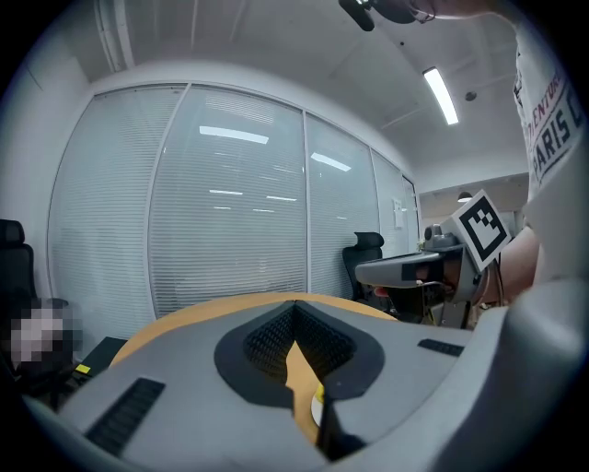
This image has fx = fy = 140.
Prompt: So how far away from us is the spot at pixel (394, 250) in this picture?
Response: ~173.3 cm.

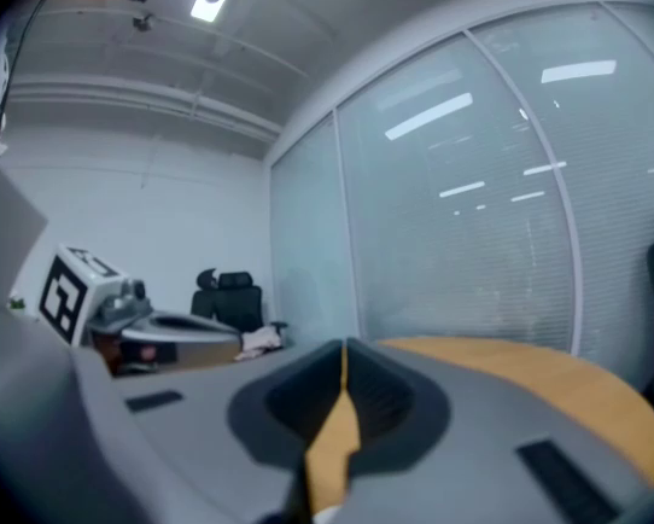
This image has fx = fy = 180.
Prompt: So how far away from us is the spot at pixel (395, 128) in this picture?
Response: ~82.5 cm.

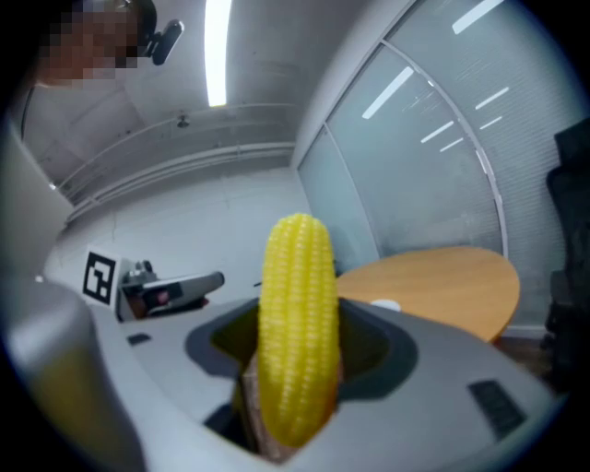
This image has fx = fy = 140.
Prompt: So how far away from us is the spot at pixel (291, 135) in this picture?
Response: ~214.7 cm.

